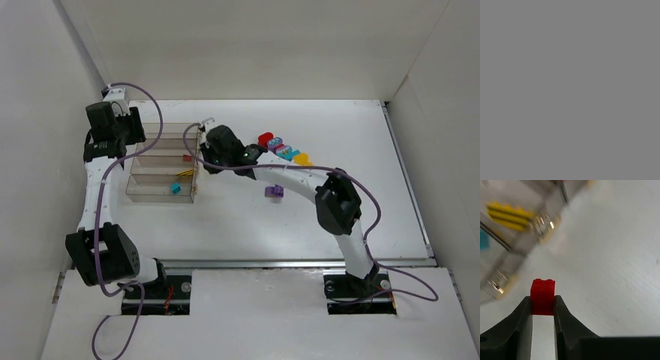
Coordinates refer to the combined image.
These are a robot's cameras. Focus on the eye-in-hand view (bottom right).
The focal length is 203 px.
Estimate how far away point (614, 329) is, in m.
0.24
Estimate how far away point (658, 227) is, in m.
0.23
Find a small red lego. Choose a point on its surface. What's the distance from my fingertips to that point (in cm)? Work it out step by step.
Where the fingertips would meet: pixel (544, 300), depth ~ 14.9 cm
Small red lego: pixel (542, 295), depth ~ 13.6 cm
Forward = object depth - fingertip depth = 13.6 - 14.9 = -1.3 cm
Right of the fingertips ~ -0.1 cm
Down from the fingertips ~ -0.5 cm
Straight-line distance = sqrt(forward**2 + right**2 + down**2) = sqrt((-1.3)**2 + (-0.1)**2 + (-0.5)**2) = 1.4 cm
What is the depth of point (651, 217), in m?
0.23
